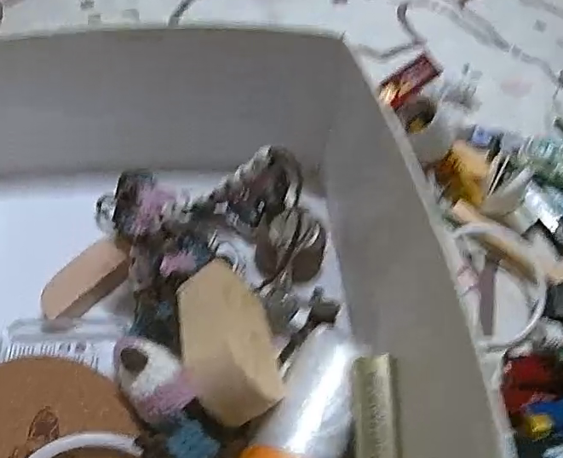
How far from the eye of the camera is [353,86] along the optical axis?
0.301 m

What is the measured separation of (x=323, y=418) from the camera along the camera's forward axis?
0.213 metres

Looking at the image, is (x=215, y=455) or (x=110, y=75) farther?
(x=110, y=75)

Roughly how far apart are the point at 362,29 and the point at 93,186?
36.9cm

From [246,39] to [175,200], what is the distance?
0.111 m

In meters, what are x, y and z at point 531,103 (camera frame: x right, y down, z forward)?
(0.258, -0.136, 0.486)

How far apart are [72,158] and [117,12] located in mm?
316

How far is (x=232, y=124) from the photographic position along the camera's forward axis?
0.353 metres

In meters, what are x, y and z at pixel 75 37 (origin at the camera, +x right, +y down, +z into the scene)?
(-0.122, -0.125, 0.295)

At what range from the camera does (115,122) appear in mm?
341

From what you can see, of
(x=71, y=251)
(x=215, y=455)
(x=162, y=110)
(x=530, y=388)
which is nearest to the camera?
(x=215, y=455)

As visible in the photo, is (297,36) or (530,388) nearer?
(530,388)

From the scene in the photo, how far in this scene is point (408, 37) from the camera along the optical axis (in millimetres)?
560

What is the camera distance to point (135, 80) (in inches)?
12.67

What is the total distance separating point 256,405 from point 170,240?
0.381 ft

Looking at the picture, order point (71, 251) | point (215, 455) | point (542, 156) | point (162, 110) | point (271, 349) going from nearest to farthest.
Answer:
point (215, 455) → point (271, 349) → point (71, 251) → point (162, 110) → point (542, 156)

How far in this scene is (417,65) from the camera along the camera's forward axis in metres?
0.388

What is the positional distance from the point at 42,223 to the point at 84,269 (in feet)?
0.235

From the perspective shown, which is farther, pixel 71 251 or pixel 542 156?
pixel 542 156

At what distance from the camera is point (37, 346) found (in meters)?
0.239

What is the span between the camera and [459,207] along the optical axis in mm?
365

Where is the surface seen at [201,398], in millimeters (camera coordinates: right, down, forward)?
(-32, 69, 204)

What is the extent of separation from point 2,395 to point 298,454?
0.439ft
